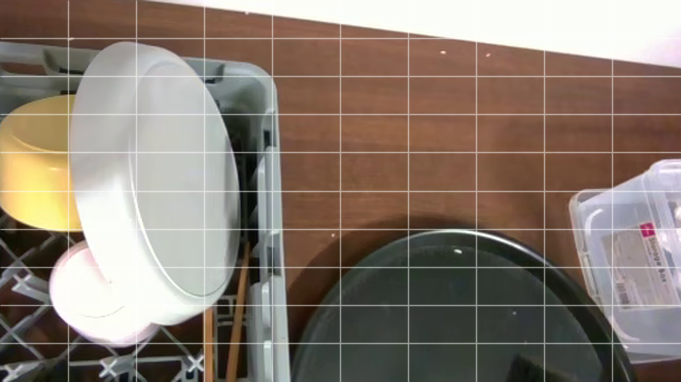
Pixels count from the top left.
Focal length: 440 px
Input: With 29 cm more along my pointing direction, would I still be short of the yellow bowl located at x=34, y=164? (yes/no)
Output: No.
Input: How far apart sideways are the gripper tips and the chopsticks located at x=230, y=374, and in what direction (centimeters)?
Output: 5.0 cm to the left.
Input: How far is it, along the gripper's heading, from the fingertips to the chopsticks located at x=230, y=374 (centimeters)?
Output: 19.0 cm.
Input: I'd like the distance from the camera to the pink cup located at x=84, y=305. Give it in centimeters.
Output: 25.9 cm.
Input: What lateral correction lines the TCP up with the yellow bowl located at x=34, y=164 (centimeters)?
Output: 16.1 cm to the left.
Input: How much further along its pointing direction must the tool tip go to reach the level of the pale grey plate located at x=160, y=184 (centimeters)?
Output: 15.6 cm.
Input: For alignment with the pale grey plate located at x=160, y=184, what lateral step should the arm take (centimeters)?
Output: 7.3 cm to the left.
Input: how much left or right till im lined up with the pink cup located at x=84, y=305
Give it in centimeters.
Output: 12.4 cm to the left.
